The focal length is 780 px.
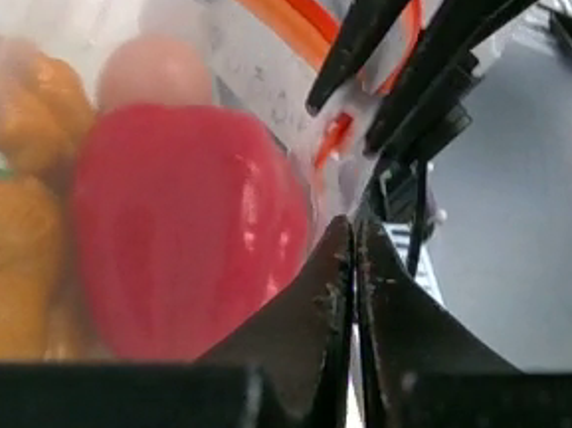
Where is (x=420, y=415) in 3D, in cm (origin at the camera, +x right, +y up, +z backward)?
(0.7, -1.0, -3.8)

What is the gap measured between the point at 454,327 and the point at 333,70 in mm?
70

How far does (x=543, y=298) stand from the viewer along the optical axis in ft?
1.901

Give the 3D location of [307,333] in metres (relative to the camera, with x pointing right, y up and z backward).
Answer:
(0.003, -0.014, -0.092)

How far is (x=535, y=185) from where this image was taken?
66.6 cm

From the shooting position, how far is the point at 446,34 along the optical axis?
0.133 m

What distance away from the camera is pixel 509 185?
2.115ft

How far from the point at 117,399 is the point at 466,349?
57 millimetres

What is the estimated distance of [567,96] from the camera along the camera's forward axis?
0.805 meters

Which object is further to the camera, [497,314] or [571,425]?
[497,314]

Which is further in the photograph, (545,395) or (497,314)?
(497,314)

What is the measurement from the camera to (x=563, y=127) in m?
0.756

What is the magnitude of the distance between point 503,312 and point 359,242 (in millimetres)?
445

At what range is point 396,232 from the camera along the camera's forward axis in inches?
21.25

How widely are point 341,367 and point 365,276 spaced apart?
33 mm

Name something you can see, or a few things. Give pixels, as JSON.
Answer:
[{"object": "red bell pepper", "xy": [187, 226]}]

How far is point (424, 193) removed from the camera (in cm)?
54.4

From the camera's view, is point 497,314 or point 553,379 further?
point 497,314
